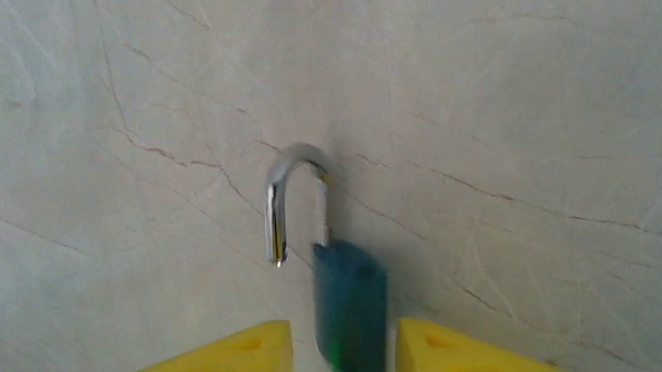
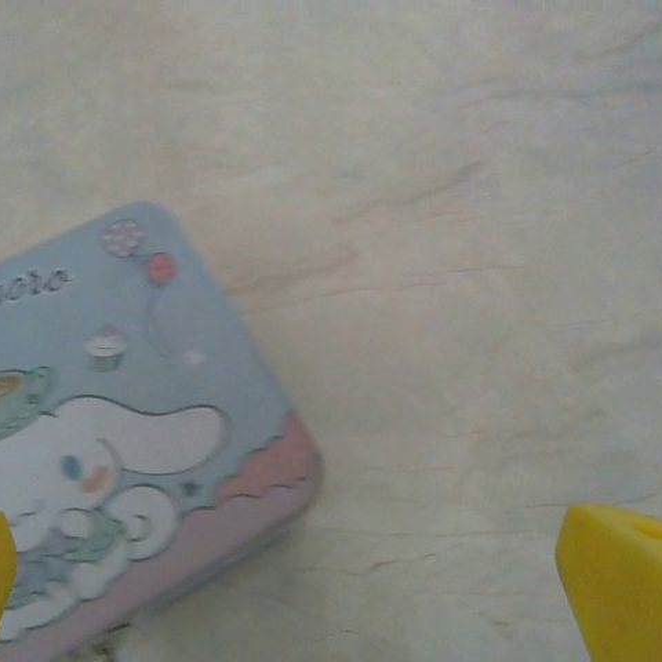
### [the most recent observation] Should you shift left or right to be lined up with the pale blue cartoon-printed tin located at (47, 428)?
Left.

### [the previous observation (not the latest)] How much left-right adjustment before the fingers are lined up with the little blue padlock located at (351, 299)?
0.002 meters right.

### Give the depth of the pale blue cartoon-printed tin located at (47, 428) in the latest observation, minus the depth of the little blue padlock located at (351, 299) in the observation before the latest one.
0.078 meters.

